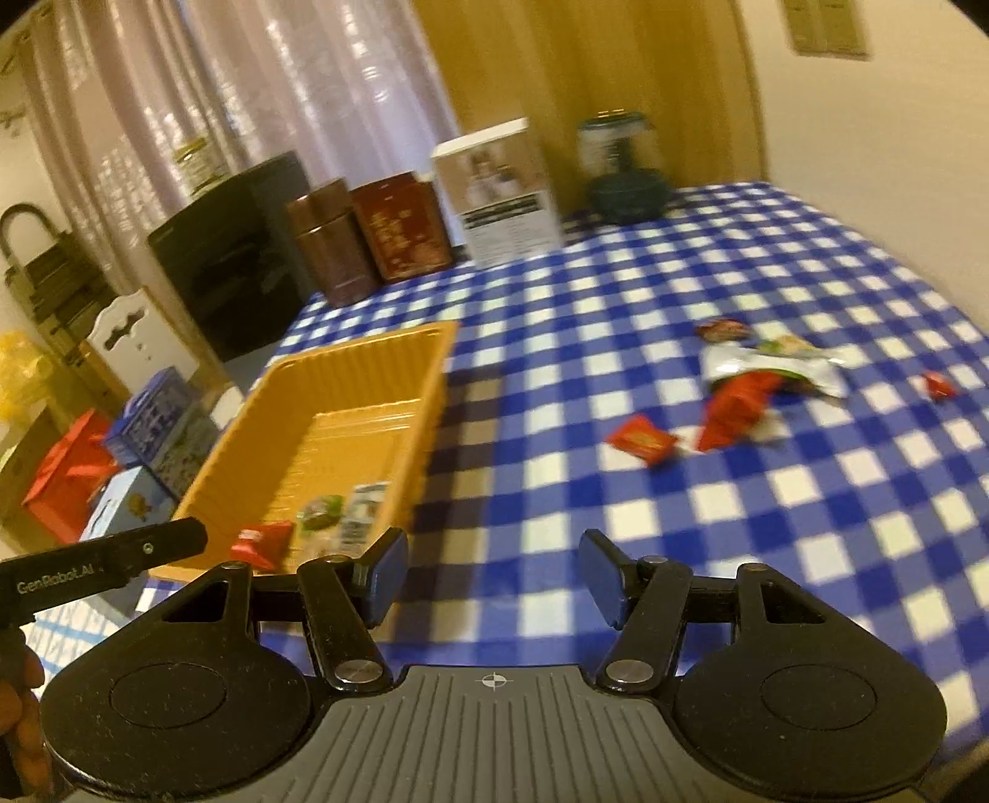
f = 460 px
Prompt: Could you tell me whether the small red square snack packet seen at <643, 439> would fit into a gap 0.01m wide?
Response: Nope.

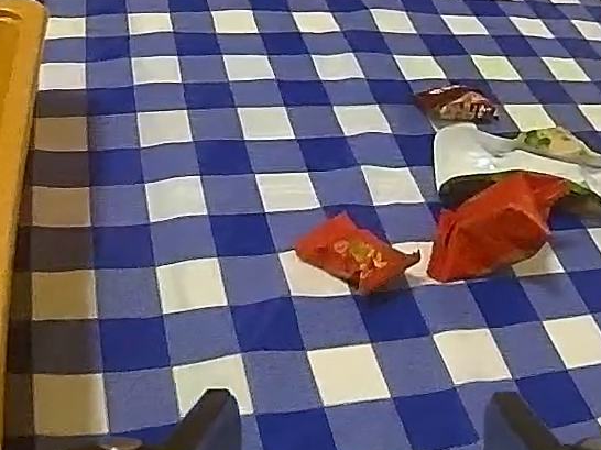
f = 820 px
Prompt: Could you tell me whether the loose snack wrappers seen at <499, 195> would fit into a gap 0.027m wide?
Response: Nope.

